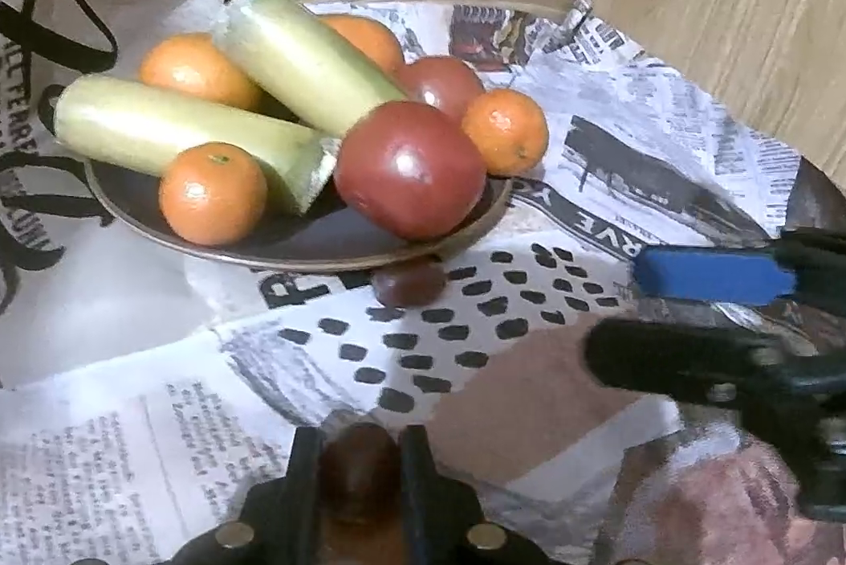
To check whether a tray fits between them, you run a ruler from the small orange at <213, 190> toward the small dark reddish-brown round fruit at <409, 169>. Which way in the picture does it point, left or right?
right
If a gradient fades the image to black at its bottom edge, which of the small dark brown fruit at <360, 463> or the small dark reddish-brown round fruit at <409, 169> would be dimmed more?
the small dark brown fruit
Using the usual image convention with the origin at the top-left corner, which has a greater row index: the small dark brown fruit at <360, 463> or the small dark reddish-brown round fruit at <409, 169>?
the small dark brown fruit
